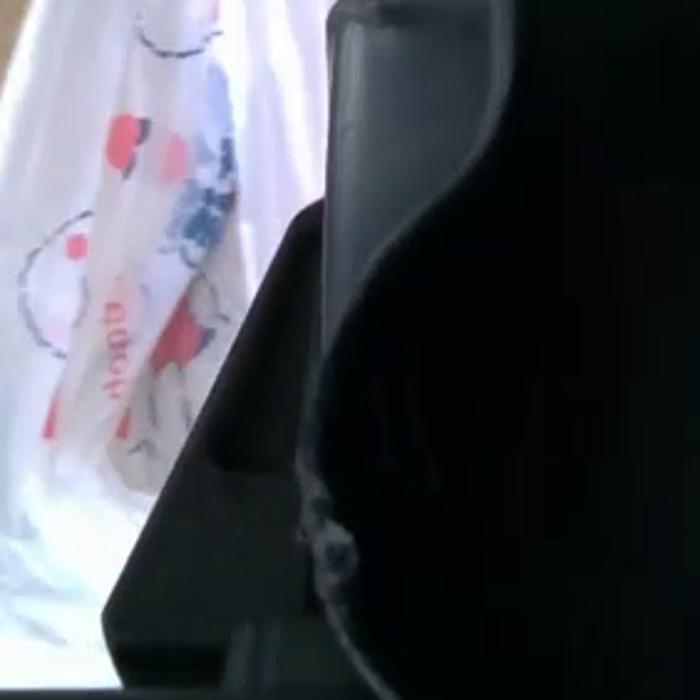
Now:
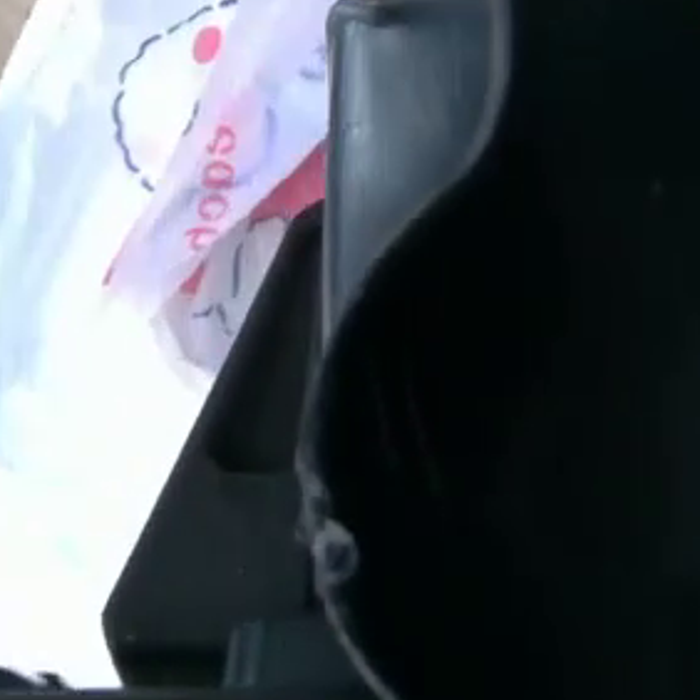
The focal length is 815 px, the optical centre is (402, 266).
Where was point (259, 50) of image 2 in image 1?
[122, 242]
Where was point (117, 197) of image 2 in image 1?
[39, 367]
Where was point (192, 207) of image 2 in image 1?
[104, 367]
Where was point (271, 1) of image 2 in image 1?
[120, 206]
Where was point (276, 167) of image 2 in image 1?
[156, 325]
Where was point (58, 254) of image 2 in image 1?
[7, 423]
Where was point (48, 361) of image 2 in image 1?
[15, 508]
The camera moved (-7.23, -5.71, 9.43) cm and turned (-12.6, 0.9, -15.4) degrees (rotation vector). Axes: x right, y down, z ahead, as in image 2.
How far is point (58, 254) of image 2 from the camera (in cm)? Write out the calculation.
In image 1: (7, 423)
Lens distortion: small
Without the rotation = (7, 423) rotated by (12.6, -0.9, 15.4) degrees = (-11, 132)
Disparity in y = 132 - 254 = -122 px
Pixels from centre = 132 - 266 = -134 px
Depth = (focal length * move down - pixels from centre * move ahead) / disparity = (815 * (-5.71) - (-134) * 9.43) / (-122) = (-4653.65 - (-1263.62)) / (-122) = -3390.03 / (-122) = 27.8 cm
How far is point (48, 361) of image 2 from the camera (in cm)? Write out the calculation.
In image 1: (15, 508)
Lens distortion: small
Without the rotation = (15, 508) rotated by (12.6, -0.9, 15.4) degrees = (-16, 216)
Disparity in y = 216 - 361 = -145 px
Pixels from centre = 216 - 266 = -50 px
Depth = (focal length * move down - pixels from centre * move ahead) / disparity = (815 * (-5.71) - (-50) * 9.43) / (-145) = (-4653.65 - (-471.5)) / (-145) = -4182.15 / (-145) = 28.8 cm
